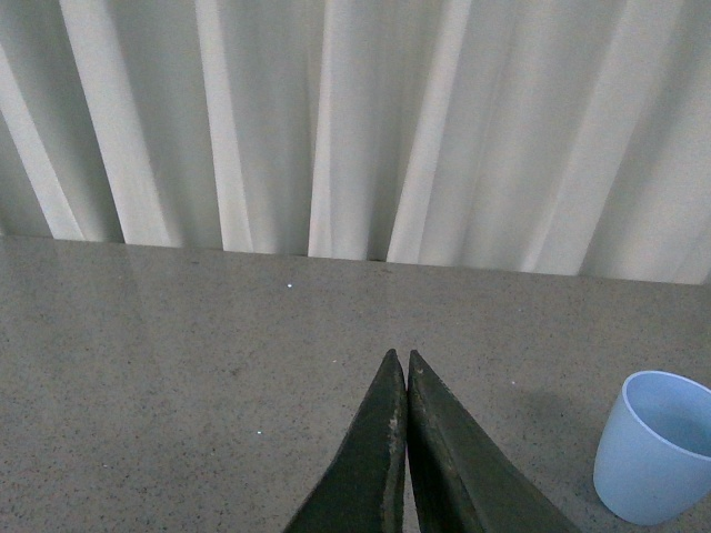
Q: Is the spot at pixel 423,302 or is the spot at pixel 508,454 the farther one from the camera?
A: The spot at pixel 423,302 is deeper.
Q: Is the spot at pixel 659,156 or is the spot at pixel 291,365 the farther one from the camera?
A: The spot at pixel 659,156 is deeper.
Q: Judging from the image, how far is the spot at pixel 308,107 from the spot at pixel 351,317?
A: Roughly 27.5 cm.
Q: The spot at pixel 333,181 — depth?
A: Estimated at 58.7 cm.
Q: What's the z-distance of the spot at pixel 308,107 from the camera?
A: 57.0 cm or so.
